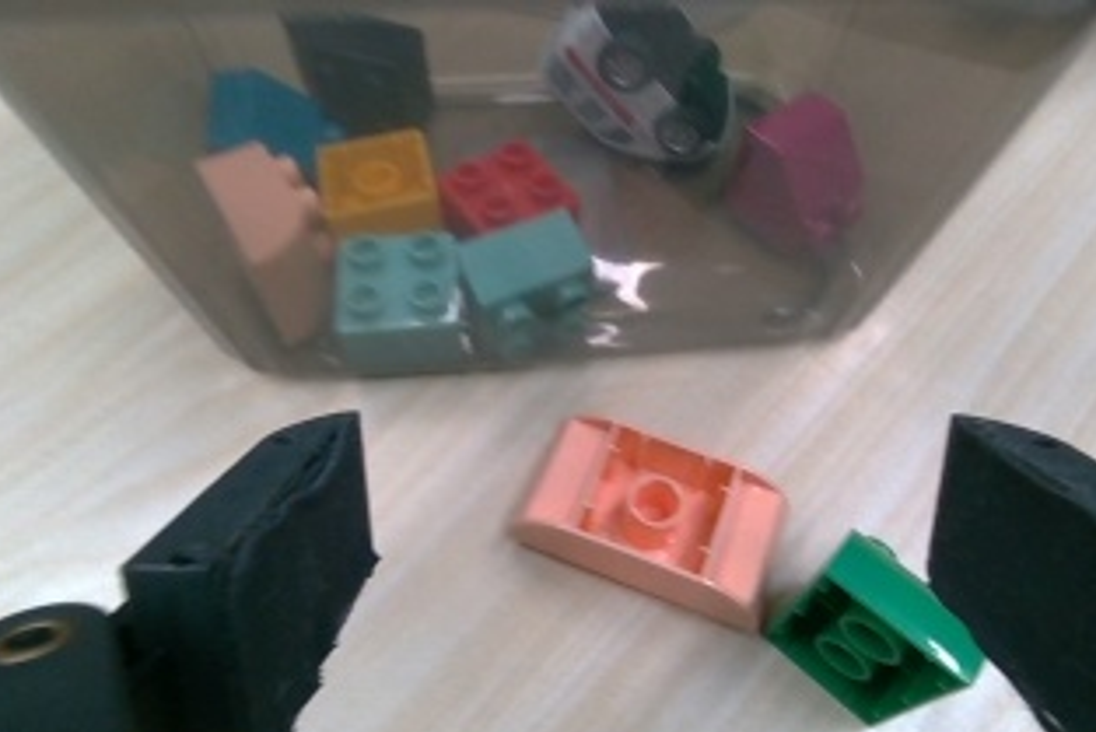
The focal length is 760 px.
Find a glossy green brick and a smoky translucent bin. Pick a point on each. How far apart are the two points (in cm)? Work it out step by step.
Glossy green brick: pixel (870, 628), depth ≈ 15.7 cm
Smoky translucent bin: pixel (106, 159), depth ≈ 13.8 cm
Gap in the image plane ≈ 17.3 cm
Depth gap = 15.7 − 13.8 = 1.9 cm
Distance = √(gap in the image plane² + depth gap²) = √(17.3² + 1.9²) = 17.4 cm
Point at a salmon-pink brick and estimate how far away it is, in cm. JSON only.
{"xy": [649, 516], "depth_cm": 18.3}
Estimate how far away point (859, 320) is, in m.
0.22
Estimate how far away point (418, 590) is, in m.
0.19
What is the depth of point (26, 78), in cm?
12.1
